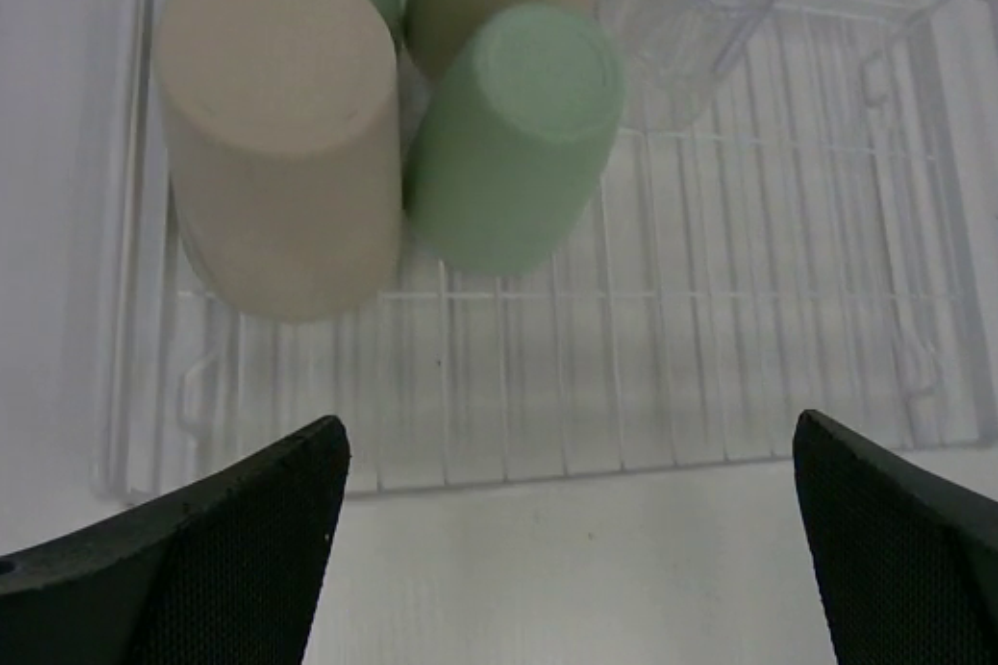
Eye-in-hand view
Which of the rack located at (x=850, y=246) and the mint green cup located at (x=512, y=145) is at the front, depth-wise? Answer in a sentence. It's the mint green cup.
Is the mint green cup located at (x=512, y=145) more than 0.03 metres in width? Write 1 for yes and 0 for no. 1
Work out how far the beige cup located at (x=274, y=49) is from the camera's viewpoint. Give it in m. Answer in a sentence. It's 0.20 metres away.
